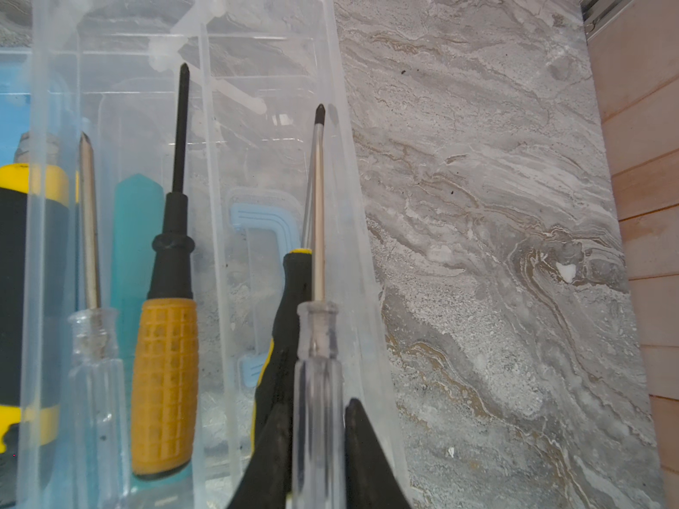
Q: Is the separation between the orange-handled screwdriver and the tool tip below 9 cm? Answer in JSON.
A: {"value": true}
